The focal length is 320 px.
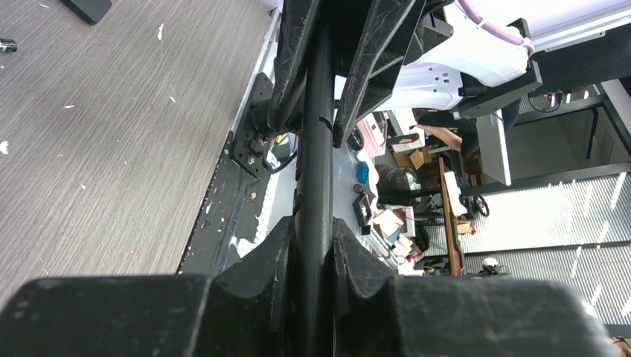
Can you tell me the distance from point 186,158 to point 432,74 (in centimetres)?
36.5

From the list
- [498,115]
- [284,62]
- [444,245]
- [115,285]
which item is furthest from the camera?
[444,245]

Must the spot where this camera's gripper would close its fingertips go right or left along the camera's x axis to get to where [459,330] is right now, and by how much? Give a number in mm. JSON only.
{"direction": "right", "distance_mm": 17}

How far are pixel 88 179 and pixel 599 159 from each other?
18.326 ft

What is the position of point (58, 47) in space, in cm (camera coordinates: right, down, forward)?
(-24.3, -12.5, 30.0)

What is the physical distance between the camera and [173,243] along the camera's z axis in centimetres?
36.9

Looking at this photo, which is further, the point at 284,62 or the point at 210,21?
the point at 210,21

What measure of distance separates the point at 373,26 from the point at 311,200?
0.087 m

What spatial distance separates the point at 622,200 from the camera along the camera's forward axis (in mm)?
3628

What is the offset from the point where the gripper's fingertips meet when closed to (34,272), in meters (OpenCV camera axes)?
(-0.221, 0.056, 0.105)

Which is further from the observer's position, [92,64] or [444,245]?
[444,245]

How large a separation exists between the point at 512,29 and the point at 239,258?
46.8 cm

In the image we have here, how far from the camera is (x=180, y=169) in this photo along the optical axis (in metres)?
0.396

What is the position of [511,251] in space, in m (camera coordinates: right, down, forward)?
(2.375, 0.878, 3.863)

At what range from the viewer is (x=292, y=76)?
0.143 meters

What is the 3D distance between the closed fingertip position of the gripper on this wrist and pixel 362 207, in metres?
0.726

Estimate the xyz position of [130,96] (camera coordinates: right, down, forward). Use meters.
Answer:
(-0.206, -0.093, 0.355)

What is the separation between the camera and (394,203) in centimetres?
337.4

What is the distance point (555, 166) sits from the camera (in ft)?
14.899

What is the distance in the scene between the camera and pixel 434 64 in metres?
0.471

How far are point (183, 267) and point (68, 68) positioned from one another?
0.770 feet

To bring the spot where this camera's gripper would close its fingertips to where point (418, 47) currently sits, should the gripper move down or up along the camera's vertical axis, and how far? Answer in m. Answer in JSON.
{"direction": "up", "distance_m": 0.136}

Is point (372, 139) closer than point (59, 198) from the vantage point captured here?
No

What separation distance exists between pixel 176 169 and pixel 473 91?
1.383ft

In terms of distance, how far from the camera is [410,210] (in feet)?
11.984

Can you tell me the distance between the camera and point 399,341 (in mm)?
30

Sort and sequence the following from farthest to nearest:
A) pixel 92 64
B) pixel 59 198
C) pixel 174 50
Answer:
pixel 174 50
pixel 92 64
pixel 59 198
